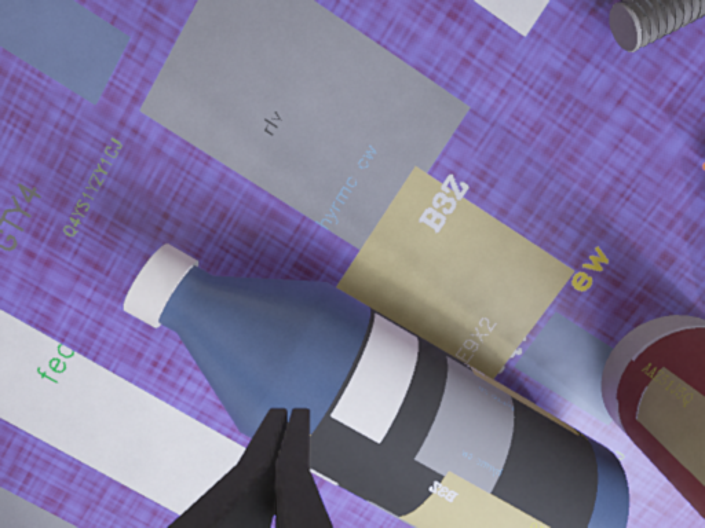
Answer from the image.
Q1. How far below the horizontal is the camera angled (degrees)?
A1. ~77°

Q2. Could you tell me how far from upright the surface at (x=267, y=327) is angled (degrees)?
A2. ~48°

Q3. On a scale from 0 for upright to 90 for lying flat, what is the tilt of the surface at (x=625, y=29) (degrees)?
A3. ~0°

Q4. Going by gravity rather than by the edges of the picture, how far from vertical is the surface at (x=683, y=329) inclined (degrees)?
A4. ~0°

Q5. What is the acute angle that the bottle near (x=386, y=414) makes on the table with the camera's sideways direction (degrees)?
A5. ~31°

